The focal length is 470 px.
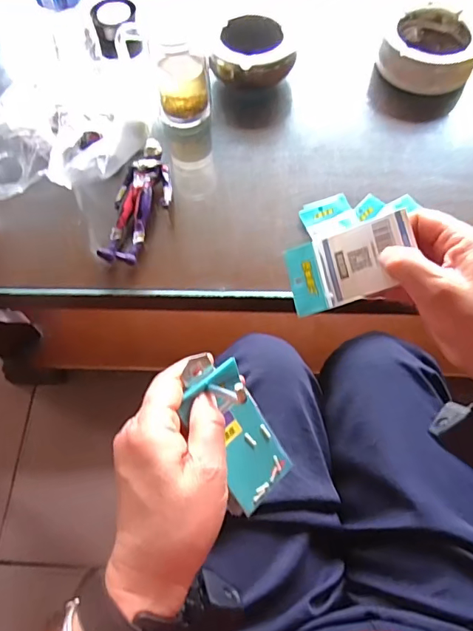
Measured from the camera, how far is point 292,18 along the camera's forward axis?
0.713 metres

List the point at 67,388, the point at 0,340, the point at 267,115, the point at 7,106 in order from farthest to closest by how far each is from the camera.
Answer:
the point at 67,388, the point at 0,340, the point at 267,115, the point at 7,106

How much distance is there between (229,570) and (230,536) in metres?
0.028

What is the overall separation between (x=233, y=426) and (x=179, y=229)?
334mm

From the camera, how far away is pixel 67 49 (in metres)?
0.652

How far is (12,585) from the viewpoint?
2.724 feet

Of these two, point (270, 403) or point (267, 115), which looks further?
point (267, 115)

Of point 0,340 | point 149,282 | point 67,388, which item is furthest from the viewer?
point 67,388

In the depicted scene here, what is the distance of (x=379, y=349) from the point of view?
52.5cm

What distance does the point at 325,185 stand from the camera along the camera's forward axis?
608 mm

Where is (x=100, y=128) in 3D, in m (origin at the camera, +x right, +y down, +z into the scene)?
(-0.167, -0.231, 0.577)

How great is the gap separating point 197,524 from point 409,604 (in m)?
0.262

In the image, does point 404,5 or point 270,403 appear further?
point 404,5

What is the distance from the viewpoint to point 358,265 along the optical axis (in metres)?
0.349

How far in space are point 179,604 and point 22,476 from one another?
0.757m

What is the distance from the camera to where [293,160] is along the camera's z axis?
0.626 m

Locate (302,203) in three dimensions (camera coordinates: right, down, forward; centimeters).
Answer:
(8.5, -14.3, 59.8)

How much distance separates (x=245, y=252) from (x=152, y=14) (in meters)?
0.385

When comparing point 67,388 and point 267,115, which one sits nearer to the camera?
point 267,115

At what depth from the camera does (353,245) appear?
13.78 inches

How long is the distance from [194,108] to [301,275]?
38.4 cm

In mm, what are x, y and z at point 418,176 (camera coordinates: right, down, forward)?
(237, -181, 608)

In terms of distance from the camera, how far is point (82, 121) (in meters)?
0.567
